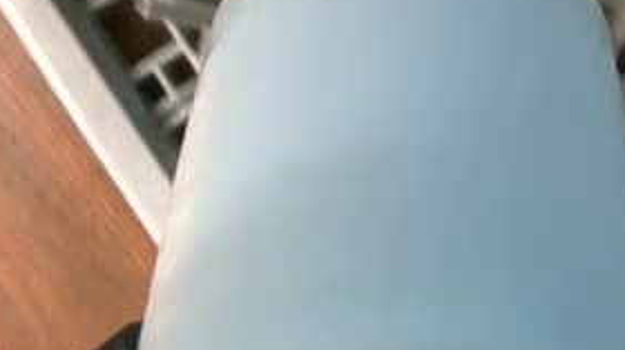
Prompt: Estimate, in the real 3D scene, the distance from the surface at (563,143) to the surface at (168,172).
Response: 20.6 cm.

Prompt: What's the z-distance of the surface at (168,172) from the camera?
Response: 27.2 cm.

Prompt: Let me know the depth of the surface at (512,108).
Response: 8.1 cm.

